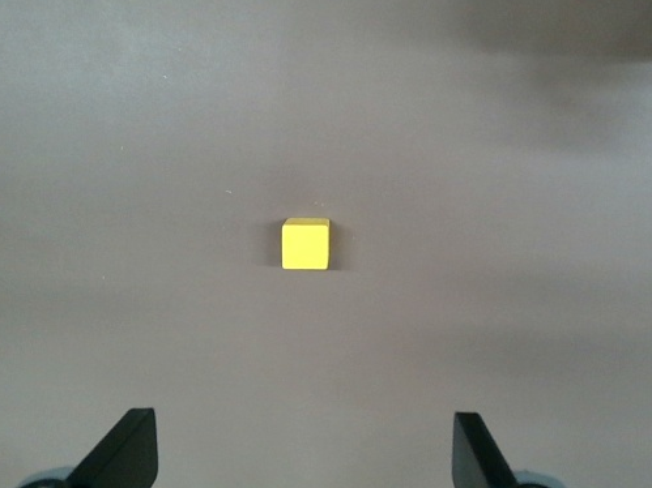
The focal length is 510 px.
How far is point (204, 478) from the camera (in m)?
0.668
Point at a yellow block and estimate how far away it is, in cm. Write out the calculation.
Pixel: (306, 235)
Edge pixels: (305, 218), (305, 269)
Apparent size = 269 − 218 = 51 px
True size ≈ 5.6 cm
Depth = focal length × true size / apparent size = 510 × 5.6 / 51 = 56.0 cm
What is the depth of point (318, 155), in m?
0.577
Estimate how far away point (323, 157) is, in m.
0.577
